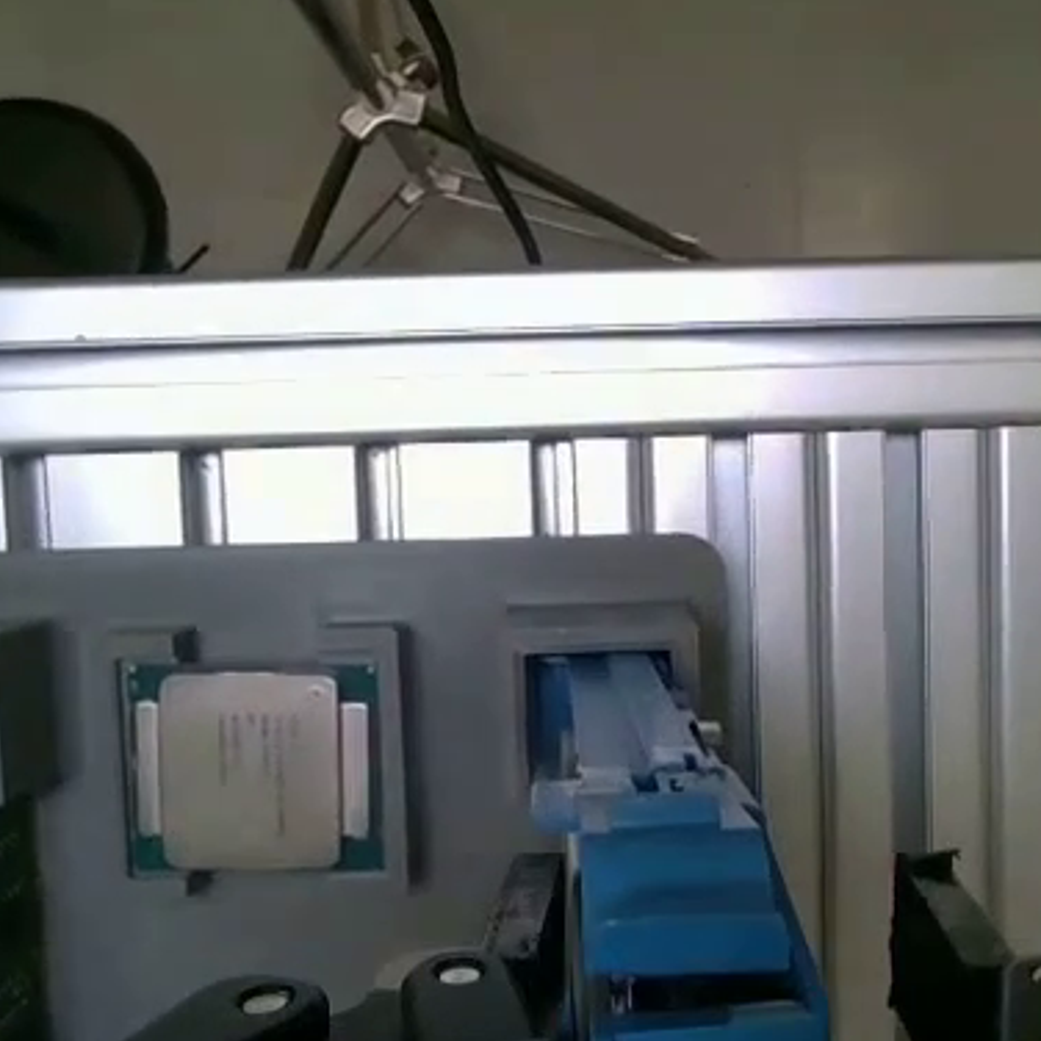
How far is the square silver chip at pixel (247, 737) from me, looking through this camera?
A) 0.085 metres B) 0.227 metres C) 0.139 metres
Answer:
B) 0.227 metres
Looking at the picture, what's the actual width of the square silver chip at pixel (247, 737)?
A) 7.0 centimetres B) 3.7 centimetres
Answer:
B) 3.7 centimetres
